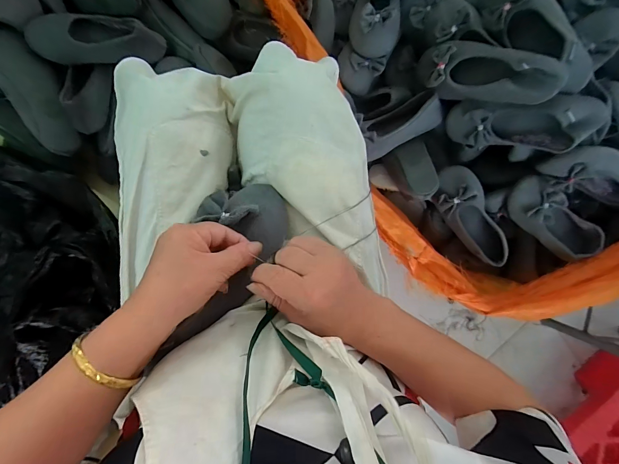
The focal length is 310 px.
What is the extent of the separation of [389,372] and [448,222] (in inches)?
17.84

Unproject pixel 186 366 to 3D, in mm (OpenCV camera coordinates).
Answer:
(-106, 116, 266)

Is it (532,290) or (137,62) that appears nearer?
(137,62)

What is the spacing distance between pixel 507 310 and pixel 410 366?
0.437m

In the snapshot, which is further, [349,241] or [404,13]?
[404,13]

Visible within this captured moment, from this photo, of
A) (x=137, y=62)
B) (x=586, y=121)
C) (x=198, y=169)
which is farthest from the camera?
(x=586, y=121)

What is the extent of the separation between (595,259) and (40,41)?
1.198m

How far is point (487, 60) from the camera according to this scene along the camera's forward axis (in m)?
0.540

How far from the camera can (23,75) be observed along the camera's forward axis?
0.588 metres

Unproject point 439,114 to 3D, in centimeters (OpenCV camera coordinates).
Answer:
(27.1, -24.5, 64.6)

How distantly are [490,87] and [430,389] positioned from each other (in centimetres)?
52.2

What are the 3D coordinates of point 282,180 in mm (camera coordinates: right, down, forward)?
(-31, -59, 356)

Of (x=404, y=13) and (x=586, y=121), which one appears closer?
(x=586, y=121)

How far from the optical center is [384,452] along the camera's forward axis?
7.31 inches

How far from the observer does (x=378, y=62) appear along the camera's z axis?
0.652m

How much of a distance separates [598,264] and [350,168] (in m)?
0.628

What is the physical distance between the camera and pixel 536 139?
1.958 feet

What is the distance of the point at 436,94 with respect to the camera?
2.021ft

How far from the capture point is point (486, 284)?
0.728 meters

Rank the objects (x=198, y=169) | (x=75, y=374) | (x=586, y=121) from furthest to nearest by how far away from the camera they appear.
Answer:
1. (x=586, y=121)
2. (x=198, y=169)
3. (x=75, y=374)

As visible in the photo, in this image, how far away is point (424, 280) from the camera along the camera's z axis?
0.595m

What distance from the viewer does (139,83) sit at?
366mm

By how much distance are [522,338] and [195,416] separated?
109.6 centimetres
